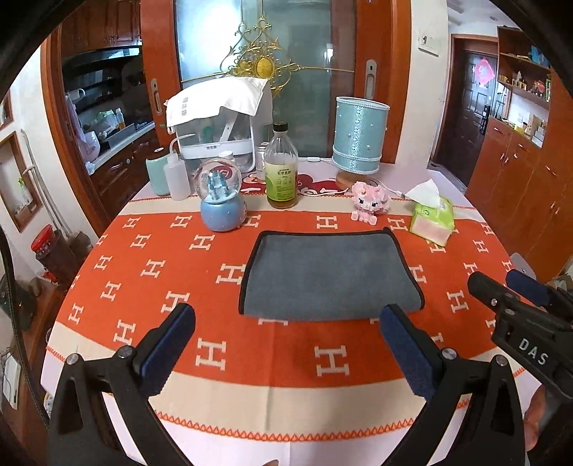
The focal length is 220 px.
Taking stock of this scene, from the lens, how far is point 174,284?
36.5 centimetres

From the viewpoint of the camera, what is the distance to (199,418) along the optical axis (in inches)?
8.12

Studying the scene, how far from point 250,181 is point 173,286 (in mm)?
380

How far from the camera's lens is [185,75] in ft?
1.803

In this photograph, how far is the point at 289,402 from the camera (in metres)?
0.231

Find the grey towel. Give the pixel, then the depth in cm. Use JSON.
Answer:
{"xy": [330, 276], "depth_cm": 36.3}

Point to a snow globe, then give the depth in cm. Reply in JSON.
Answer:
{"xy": [222, 199], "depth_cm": 42.4}

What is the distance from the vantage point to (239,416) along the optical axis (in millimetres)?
214

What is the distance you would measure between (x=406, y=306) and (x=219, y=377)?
300 mm

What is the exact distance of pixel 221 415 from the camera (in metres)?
0.212

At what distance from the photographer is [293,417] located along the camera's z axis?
0.215 metres

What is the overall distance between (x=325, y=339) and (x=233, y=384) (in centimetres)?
14.6

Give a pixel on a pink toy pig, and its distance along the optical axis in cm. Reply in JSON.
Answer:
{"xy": [369, 201], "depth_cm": 44.7}

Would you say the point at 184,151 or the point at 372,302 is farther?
the point at 184,151

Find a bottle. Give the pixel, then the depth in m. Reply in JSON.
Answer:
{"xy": [281, 169], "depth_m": 0.439}

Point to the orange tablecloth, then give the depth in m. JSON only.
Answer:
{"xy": [143, 287], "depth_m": 0.357}

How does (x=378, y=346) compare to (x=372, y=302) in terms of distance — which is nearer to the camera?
(x=378, y=346)

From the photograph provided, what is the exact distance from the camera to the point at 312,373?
0.258 metres

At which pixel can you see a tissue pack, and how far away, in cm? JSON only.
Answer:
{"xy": [432, 219], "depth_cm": 40.0}

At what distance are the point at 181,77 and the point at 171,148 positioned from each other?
1.148 ft

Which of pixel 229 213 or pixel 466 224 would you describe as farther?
pixel 466 224

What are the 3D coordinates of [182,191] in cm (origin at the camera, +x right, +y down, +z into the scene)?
(-28.5, -14.1, 55.4)

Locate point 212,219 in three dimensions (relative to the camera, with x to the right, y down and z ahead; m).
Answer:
(-0.148, -0.047, 0.431)
